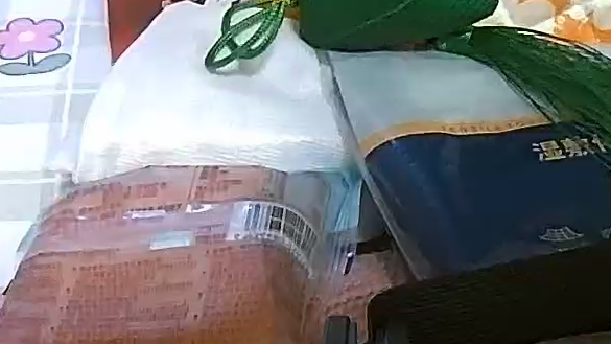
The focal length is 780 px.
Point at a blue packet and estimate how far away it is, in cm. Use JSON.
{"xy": [539, 177], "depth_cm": 23.4}
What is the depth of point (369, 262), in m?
0.240
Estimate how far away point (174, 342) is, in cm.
19.0
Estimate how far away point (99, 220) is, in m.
0.228
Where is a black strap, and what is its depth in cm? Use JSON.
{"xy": [583, 283], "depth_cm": 17.0}
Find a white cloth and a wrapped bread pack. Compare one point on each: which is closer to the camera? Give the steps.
White cloth: pixel (208, 105), depth ≈ 26.2 cm
Wrapped bread pack: pixel (164, 271), depth ≈ 20.2 cm
Compare the depths: 20.2 < 26.2
Closer to the camera: wrapped bread pack
